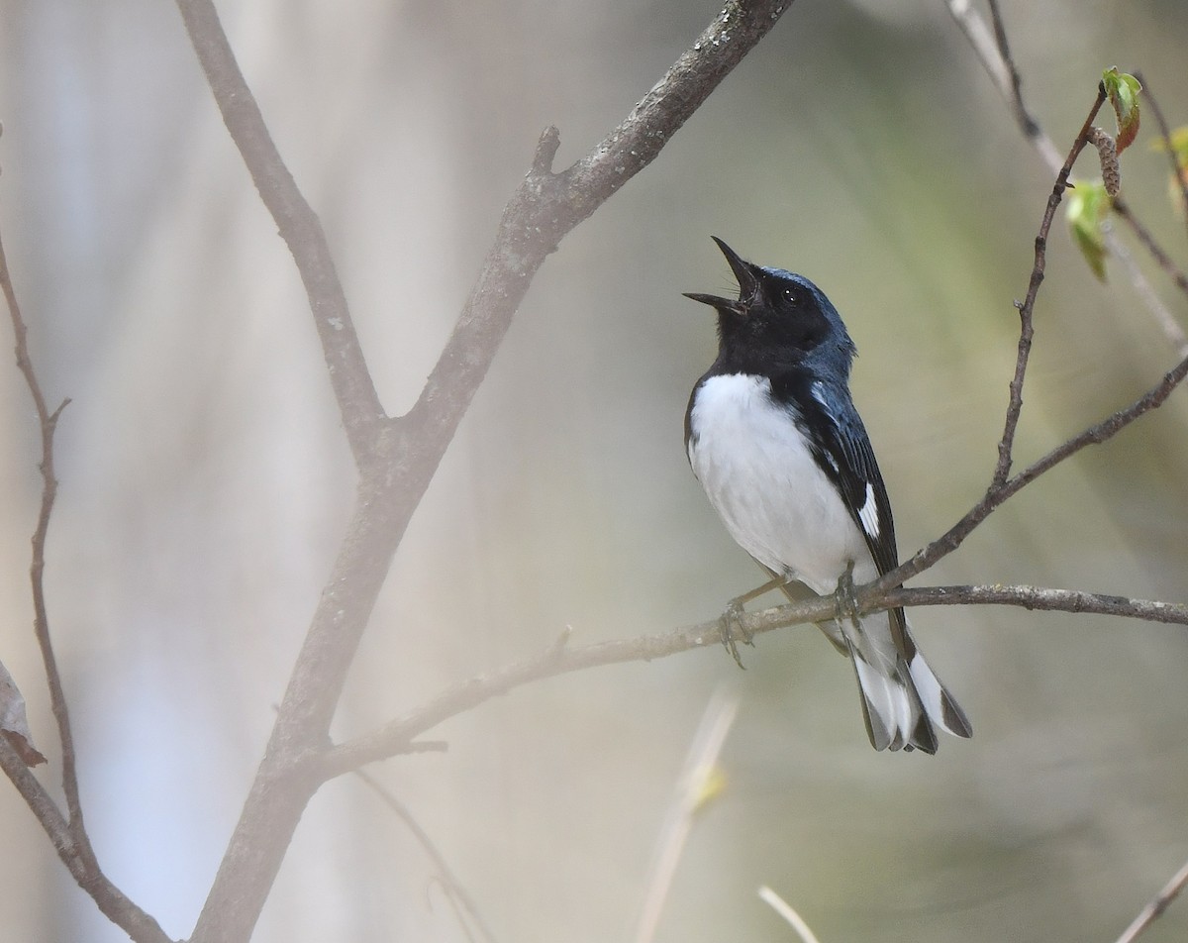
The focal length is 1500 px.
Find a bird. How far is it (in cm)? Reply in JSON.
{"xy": [809, 486], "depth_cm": 30.5}
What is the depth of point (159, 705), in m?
0.310
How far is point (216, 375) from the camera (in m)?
0.336
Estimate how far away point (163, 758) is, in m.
0.302
